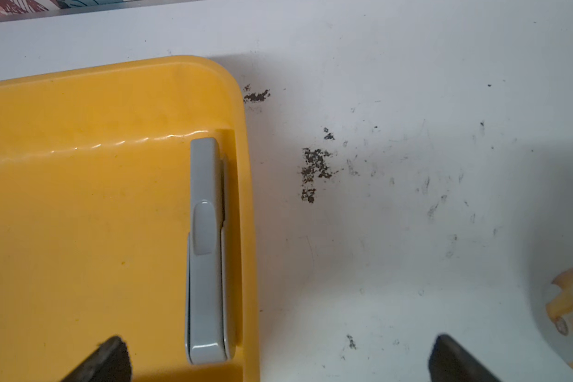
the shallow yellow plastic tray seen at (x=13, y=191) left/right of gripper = left
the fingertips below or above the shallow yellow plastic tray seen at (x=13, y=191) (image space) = below
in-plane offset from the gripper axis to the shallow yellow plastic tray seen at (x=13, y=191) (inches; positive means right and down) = [-9.2, 1.9]
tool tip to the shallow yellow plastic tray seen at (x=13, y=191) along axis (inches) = 6.8
